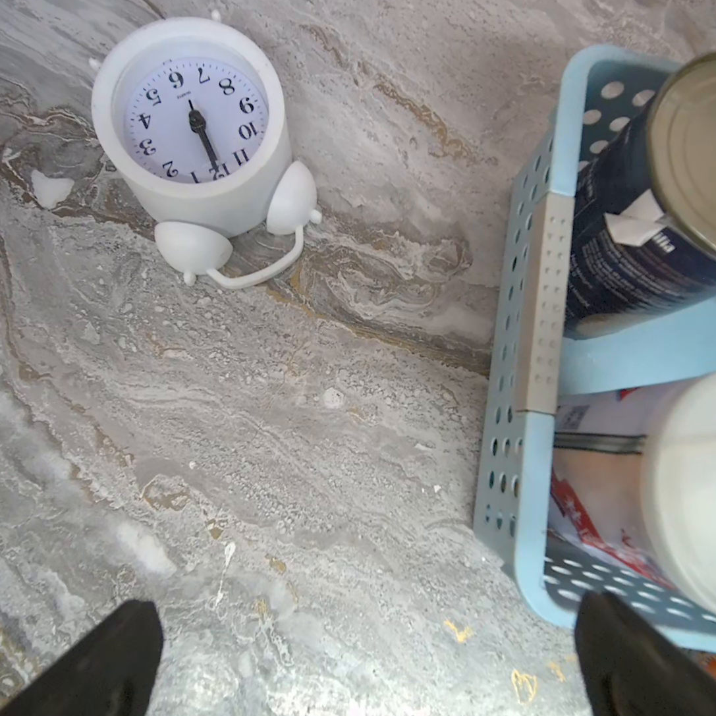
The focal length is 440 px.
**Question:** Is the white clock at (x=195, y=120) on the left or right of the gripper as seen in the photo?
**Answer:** Left

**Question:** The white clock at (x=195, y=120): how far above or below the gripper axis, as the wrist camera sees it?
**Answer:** 8.8 cm up

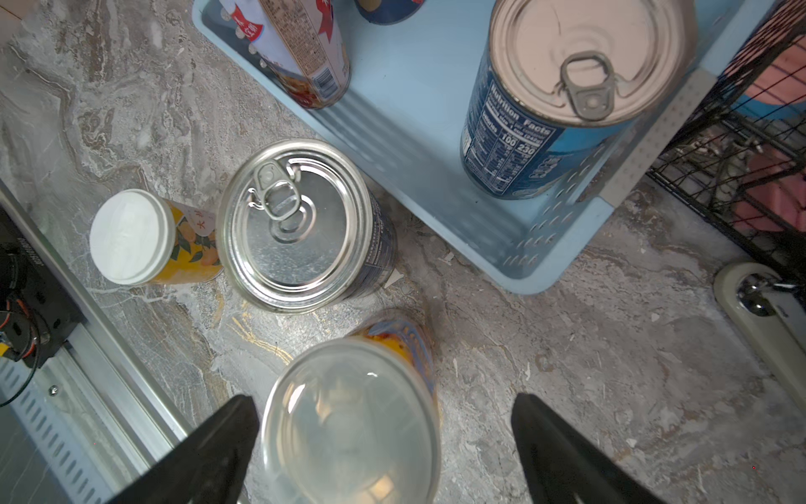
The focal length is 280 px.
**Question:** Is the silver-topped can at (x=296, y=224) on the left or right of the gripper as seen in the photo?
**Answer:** Left

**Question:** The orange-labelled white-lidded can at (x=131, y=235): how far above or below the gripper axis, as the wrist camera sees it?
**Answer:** 0.4 cm up

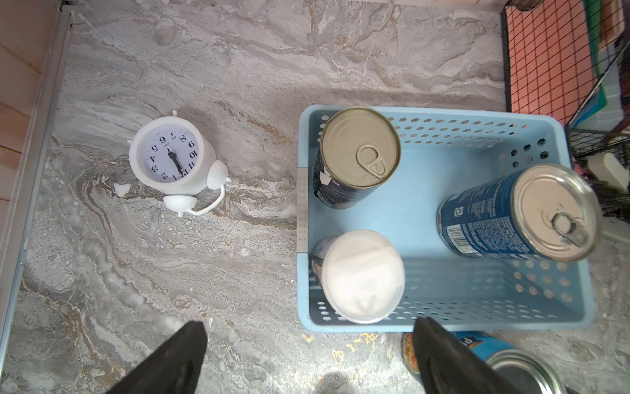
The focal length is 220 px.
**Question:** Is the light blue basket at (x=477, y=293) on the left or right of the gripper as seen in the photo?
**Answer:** Right

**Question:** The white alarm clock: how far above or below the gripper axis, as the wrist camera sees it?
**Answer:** 0.8 cm up

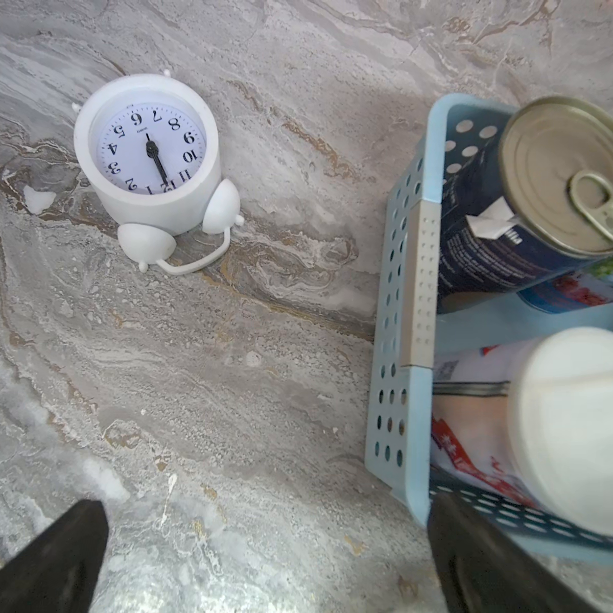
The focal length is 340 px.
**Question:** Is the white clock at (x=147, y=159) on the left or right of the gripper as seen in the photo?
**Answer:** Left

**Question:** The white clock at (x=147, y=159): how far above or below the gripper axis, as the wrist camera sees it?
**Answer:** 7.1 cm up

